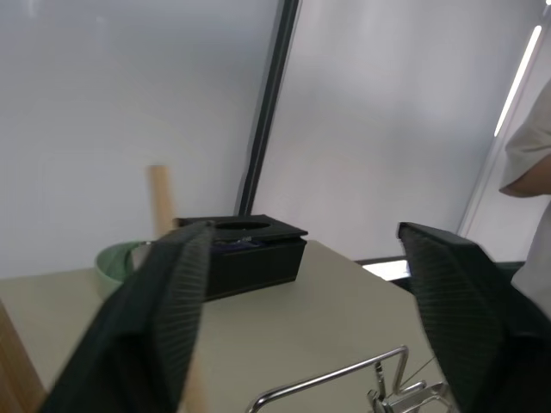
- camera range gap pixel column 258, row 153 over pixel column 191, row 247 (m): 0.843
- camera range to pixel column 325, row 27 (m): 0.921
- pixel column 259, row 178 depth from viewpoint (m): 0.995
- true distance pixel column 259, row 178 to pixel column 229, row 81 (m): 0.288
